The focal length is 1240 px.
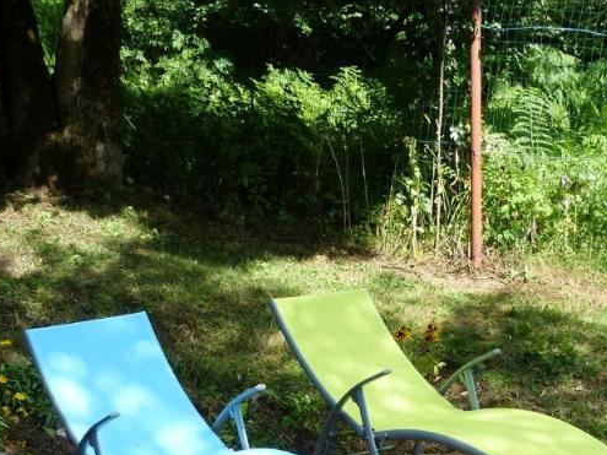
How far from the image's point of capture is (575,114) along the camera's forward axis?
11.0 m

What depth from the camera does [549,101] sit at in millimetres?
10623

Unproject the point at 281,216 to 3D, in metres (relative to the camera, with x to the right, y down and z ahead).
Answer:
(-0.18, -0.09, 10.35)

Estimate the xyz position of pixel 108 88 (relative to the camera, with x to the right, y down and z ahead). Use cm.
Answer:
(-145, -103, 962)

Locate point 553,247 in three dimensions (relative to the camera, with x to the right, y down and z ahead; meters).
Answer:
(1.95, 0.15, 9.58)

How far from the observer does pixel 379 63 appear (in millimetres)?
11934

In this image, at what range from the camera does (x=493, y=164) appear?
9.96 meters

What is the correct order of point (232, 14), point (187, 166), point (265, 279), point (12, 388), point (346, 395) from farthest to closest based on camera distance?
point (232, 14)
point (187, 166)
point (265, 279)
point (12, 388)
point (346, 395)

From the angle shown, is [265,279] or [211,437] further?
[265,279]

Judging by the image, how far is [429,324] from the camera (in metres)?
8.02

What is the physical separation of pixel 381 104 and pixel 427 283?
82.5 inches

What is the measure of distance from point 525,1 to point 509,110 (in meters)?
0.89

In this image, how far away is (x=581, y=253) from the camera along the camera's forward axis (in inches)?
374

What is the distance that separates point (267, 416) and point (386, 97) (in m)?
4.39

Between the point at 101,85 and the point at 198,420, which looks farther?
the point at 101,85

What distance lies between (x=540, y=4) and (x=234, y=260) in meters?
3.52

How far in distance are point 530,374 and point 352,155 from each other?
347cm

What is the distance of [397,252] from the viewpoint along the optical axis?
9.89 metres

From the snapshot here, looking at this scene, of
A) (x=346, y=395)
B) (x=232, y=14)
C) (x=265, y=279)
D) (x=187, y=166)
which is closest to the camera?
(x=346, y=395)

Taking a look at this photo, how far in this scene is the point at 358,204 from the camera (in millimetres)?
10296

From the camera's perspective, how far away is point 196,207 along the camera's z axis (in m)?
10.1

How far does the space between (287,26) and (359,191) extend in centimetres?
365

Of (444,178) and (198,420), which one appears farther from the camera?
(444,178)
